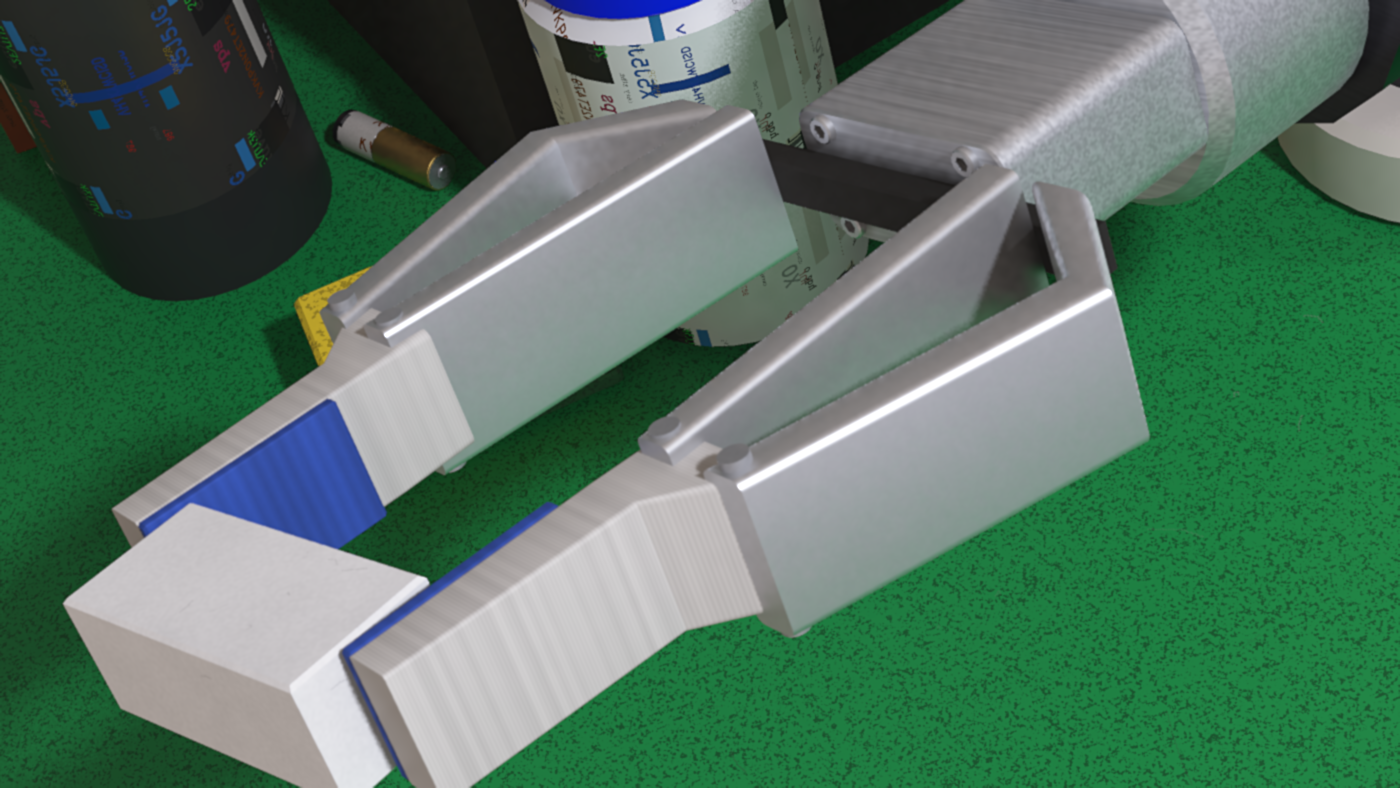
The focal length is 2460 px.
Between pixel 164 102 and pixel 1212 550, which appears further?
pixel 164 102

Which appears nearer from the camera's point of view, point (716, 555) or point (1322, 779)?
point (716, 555)

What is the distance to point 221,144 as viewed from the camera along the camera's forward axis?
818 mm

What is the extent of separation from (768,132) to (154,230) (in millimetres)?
233

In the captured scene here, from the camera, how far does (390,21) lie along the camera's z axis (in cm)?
87.9

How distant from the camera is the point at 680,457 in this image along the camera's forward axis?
32.9 cm

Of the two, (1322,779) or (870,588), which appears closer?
(870,588)

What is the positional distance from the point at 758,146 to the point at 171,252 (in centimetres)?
46.9

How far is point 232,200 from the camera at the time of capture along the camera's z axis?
2.734ft

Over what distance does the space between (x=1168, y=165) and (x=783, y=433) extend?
0.108 m

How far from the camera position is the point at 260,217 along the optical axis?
0.844 meters

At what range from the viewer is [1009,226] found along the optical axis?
36.3cm

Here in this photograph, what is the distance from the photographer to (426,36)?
0.842 m

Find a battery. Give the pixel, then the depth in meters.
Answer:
[394,149], 0.869 meters

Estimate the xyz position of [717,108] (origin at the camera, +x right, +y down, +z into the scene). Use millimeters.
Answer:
(5, -82, 710)

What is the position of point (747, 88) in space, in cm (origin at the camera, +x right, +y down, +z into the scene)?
(1.4, -8.8, 71.0)

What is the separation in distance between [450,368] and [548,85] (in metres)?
0.355

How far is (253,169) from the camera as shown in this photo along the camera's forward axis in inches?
32.78
